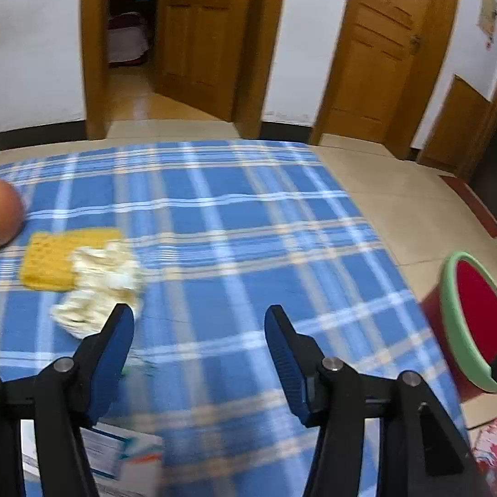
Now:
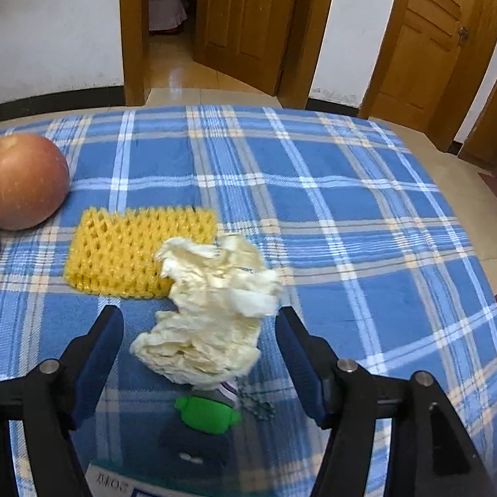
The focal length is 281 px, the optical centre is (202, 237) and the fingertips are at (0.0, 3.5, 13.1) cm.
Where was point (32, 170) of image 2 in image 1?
out of view
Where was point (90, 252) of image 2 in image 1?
[36, 261]
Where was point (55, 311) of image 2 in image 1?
[14, 303]
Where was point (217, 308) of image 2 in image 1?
[101, 287]
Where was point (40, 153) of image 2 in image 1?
[2, 193]
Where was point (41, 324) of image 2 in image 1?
[4, 312]
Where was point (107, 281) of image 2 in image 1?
[48, 280]
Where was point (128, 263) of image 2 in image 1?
[62, 267]
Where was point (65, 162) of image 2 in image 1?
[21, 199]
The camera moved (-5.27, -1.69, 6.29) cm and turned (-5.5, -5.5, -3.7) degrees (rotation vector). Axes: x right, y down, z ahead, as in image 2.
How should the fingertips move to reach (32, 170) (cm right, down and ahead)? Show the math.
Match in image 1: out of view, so can't triangulate
Depth by eye ≈ 14.6 cm
Right of the camera ≈ -10.5 cm
Down from the camera ≈ -4.1 cm
From the fingertips = (right, down, depth) − fingertips = (-10.5, -4.1, 14.6) − (0.0, 3.5, 13.1) = (-10.5, -7.6, 1.5) cm
Between the fingers? no
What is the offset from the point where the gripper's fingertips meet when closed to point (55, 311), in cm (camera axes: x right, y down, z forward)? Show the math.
Match in image 1: (14, 303)
Lens distortion: too large to triangulate
Depth by eye ≈ 14.2 cm
Right of the camera ≈ -8.4 cm
Down from the camera ≈ 4.2 cm
From the fingertips = (right, down, depth) − fingertips = (-8.4, 4.2, 14.2) − (0.0, 3.5, 13.1) = (-8.4, 0.7, 1.1) cm
Between the fingers? no
